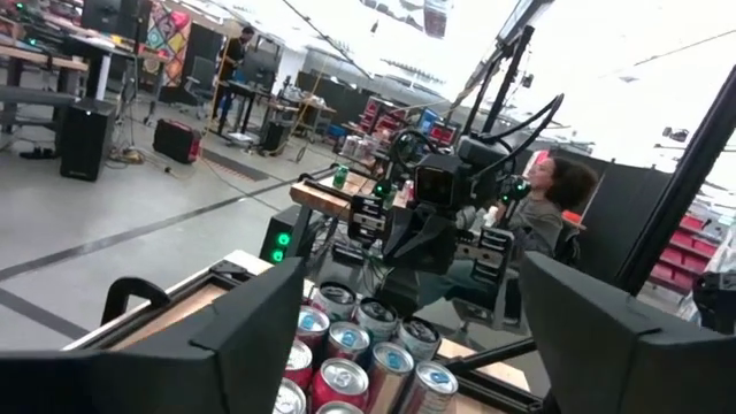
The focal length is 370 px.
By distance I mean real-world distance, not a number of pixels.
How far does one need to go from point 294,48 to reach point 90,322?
471.1cm

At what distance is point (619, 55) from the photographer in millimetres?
4014

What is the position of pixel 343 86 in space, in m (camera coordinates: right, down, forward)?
(-0.395, -1.800, 5.434)

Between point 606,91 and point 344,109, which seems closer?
point 606,91

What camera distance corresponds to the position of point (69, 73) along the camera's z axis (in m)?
3.322

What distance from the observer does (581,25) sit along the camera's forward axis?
3793 millimetres

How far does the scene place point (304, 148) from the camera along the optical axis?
225.58 inches

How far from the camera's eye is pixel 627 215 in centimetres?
343.5

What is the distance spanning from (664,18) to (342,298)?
4.156 metres

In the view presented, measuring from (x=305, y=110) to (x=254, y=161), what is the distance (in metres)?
1.068

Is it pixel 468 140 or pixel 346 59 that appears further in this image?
pixel 346 59

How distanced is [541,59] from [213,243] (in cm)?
409.0

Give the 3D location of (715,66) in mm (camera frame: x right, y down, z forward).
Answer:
(3204, -1335, 3423)

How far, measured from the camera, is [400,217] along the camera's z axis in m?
0.397

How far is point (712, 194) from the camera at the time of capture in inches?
168.18

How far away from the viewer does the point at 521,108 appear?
4577mm
